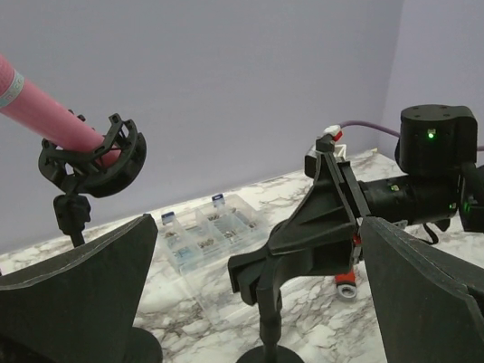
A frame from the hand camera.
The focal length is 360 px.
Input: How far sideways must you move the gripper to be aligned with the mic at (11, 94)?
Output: left by 7.8 in
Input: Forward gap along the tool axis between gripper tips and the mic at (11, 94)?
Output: 5.8 in
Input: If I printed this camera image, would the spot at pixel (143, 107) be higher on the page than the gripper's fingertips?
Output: yes
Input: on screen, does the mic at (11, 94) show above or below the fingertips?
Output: above
